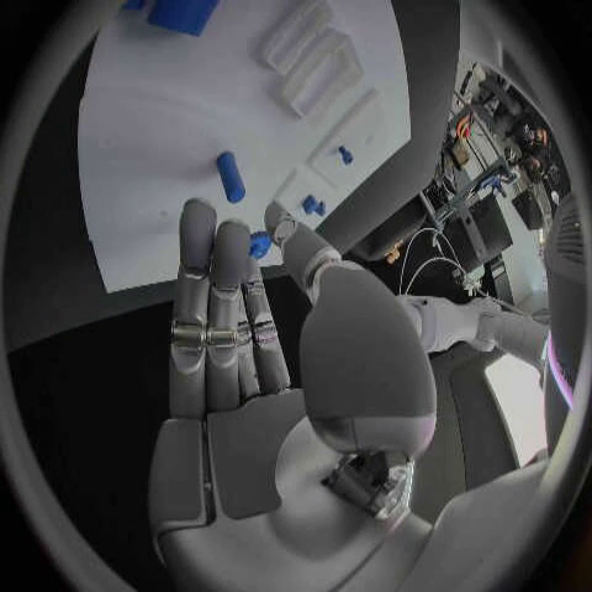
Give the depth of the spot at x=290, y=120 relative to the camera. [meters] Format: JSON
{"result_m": 0.13}

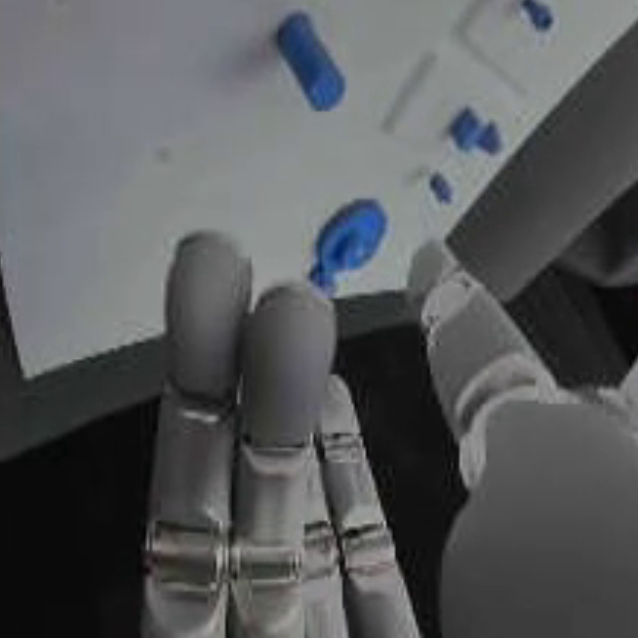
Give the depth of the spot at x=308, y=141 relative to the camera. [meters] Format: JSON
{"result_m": 0.24}

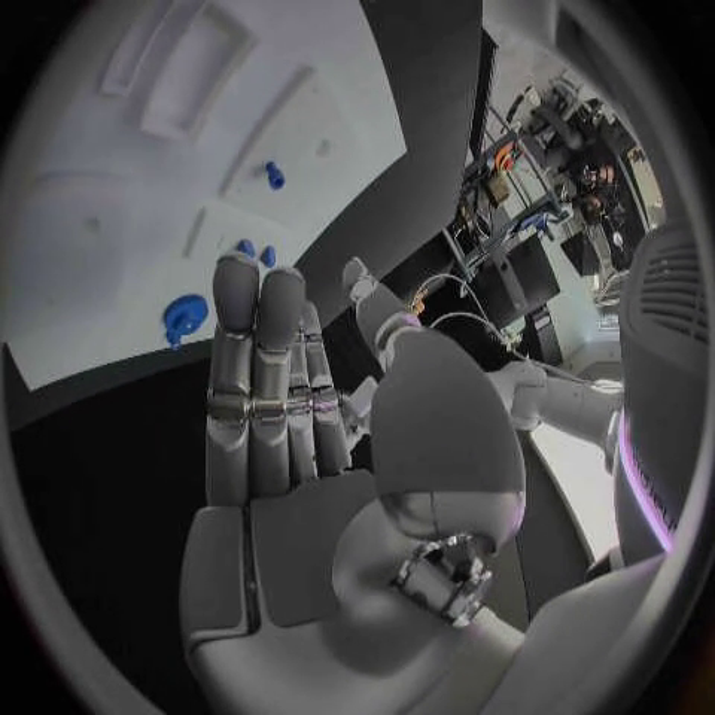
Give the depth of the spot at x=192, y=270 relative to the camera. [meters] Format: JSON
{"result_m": 0.17}

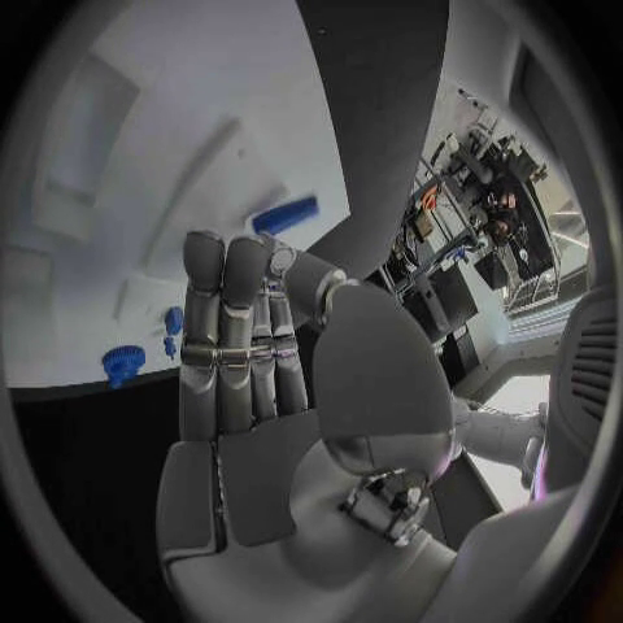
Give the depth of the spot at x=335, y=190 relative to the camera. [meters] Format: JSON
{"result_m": 0.15}

